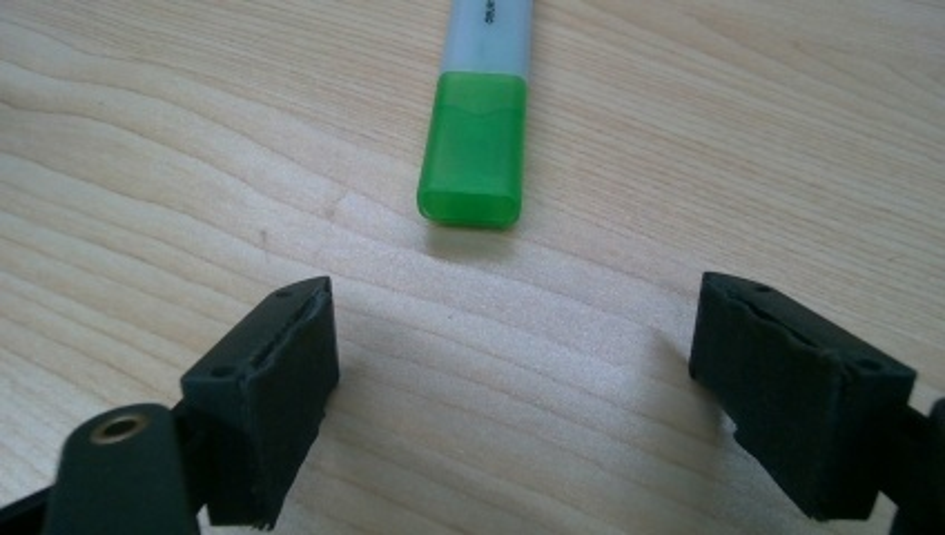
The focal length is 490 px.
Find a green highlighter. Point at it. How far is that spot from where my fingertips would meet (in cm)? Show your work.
Where the fingertips would meet: pixel (510, 295), depth ≈ 11.2 cm
Green highlighter: pixel (473, 161), depth ≈ 11.2 cm
Ahead = object depth - fingertip depth = 11.2 - 11.2 = 0.0 cm
Right of the fingertips ≈ -0.8 cm
Down from the fingertips ≈ -3.1 cm
Total distance = √(ahead² + right² + down²) = √(0.0² + (-0.8)² + (-3.1)²) = 3.2 cm
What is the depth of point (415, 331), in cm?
11.0
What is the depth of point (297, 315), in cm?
7.5
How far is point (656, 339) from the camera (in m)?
0.108
